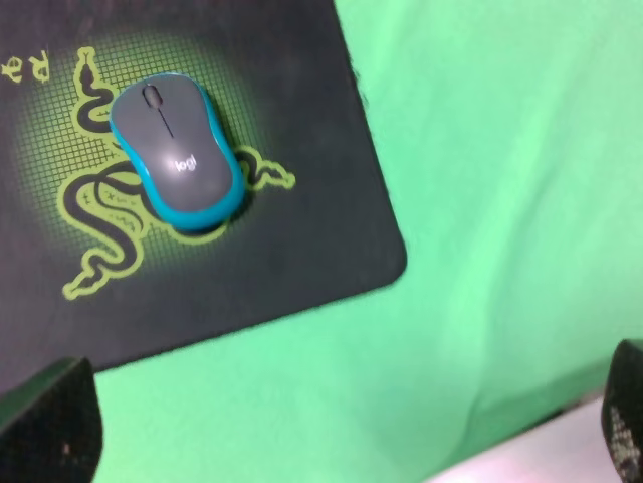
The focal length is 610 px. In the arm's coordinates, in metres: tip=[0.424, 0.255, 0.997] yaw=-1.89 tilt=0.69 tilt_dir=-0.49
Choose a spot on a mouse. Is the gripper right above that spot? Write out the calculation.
Mouse: at (164, 121)
Going straight down, the gripper lands at: (273, 407)
Offset right in the picture ≈ -0.065 m
Offset up in the picture ≈ 0.149 m
Picture right, in the arm's axes = (cos(yaw), sin(yaw)) = (cos(-1.89), sin(-1.89)) = (-0.314, -0.949)
Picture up, in the arm's axes = (-sin(yaw), cos(yaw)) = (0.949, -0.314)
Move = offset right * picture right + offset up * picture up = -0.065 * (-0.314, -0.949) + 0.149 * (0.949, -0.314) = (0.162, 0.015) m
Goal = tip + move = (0.424, 0.255) + (0.162, 0.015) = (0.586, 0.270) m
Length of the move = sqrt(0.162^2 + 0.015^2) = 0.163 m
Lined up (within 0.02 m)? 0.163 >= 0.02, so no
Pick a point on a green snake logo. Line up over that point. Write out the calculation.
Green snake logo: at (103, 201)
Going straight down, the gripper lands at: (273, 407)
Offset right in the picture ≈ -0.101 m
Offset up in the picture ≈ 0.114 m
Picture right, in the arm's axes = (cos(yaw), sin(yaw)) = (cos(-1.89), sin(-1.89)) = (-0.314, -0.949)
Picture up, in the arm's axes = (-sin(yaw), cos(yaw)) = (0.949, -0.314)
Move = offset right * picture right + offset up * picture up = -0.101 * (-0.314, -0.949) + 0.114 * (0.949, -0.314) = (0.140, 0.060) m
Goal = tip + move = (0.424, 0.255) + (0.140, 0.060) = (0.564, 0.315) m
Length of the move = sqrt(0.140^2 + 0.060^2) = 0.152 m
Lined up before the move (within 0.02 m)? 0.152 >= 0.02, so no
